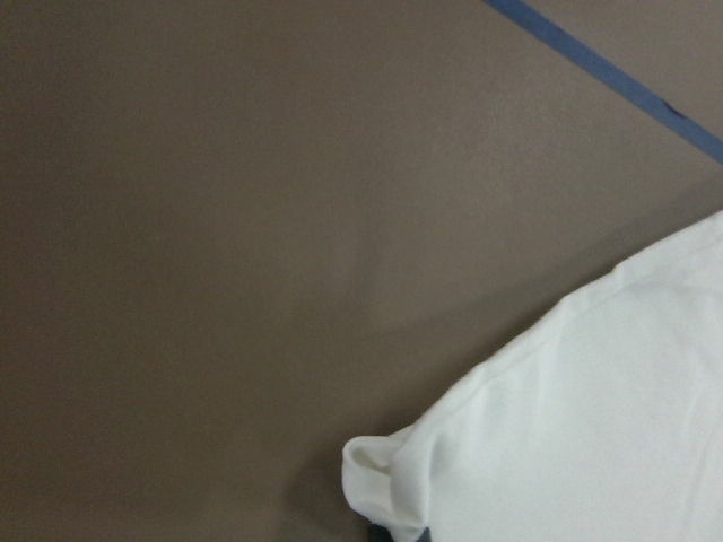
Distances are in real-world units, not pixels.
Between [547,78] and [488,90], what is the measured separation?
2.6 cm

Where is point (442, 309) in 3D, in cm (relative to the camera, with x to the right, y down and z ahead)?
(2.7, 1.2, 17.8)

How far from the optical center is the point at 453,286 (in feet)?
0.59

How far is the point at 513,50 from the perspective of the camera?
0.625 ft

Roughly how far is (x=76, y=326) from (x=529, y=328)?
0.14m

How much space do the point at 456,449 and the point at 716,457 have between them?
0.385 feet

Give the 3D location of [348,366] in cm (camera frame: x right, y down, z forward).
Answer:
(-0.4, 2.9, 16.6)

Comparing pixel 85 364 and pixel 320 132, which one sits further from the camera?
pixel 320 132

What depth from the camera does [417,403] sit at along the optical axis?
0.17 meters

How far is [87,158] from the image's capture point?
0.15 meters

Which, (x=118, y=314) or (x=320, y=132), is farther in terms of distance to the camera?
(x=320, y=132)

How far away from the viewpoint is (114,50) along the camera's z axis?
0.495 feet

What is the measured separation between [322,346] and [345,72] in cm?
8.9

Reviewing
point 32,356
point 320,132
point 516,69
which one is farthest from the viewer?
point 516,69

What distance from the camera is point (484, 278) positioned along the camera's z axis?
18.3cm

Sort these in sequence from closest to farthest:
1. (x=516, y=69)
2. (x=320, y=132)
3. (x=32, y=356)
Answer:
(x=32, y=356) < (x=320, y=132) < (x=516, y=69)

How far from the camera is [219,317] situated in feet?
0.51

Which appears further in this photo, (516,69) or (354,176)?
(516,69)

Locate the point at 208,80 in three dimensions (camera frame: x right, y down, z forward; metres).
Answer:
(-0.046, -0.058, 0.157)

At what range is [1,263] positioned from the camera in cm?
13.9

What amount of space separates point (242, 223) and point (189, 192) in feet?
0.06

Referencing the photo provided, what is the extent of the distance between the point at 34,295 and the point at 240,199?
0.06 meters

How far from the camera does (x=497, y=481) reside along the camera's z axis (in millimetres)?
176
